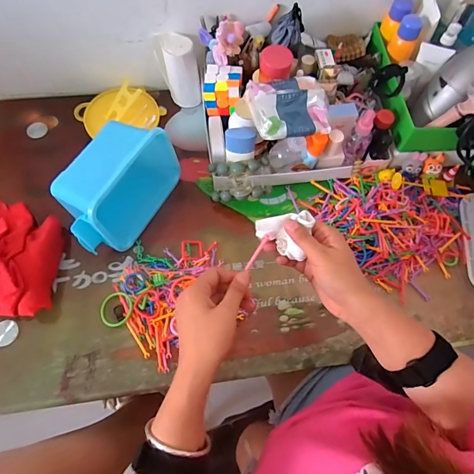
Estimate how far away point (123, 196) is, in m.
0.511
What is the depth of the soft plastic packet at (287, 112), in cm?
53.6
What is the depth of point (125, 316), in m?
0.529
